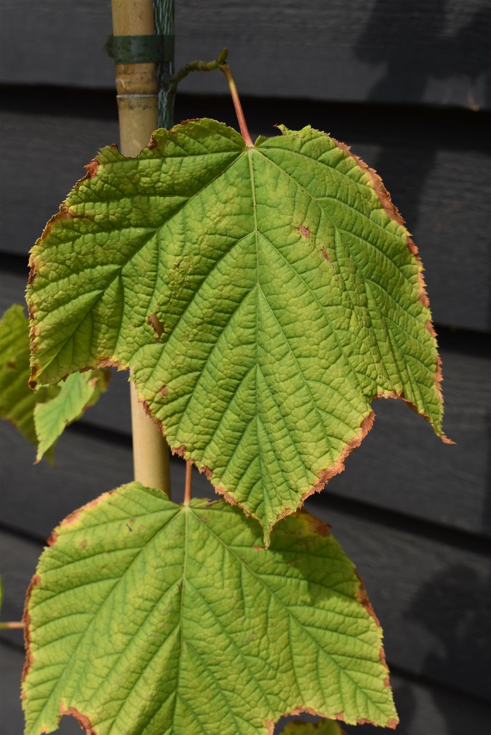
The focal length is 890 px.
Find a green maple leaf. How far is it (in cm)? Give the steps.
Location: (242, 301)
Opposite edges: (65, 201), (439, 422)
Apparent size = √((439 − 65)² + (422 − 201)²) = 434 px
Real size ≈ 15.7 cm
Distance = focal length × real size ÷ apparent size = 890 × 15.7 ÷ 434 = 32.2 cm
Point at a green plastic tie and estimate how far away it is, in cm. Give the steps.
Location: (140, 48)
Opposite edges: (103, 47), (173, 49)
Apparent size = √((173 − 103)² + (49 − 47)²) = 70 px
Real size ≈ 2.6 cm
Distance = focal length × real size ÷ apparent size = 890 × 2.6 ÷ 70 = 33.1 cm
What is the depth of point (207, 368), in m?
0.323
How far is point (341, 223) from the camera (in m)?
0.331
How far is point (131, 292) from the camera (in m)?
0.325
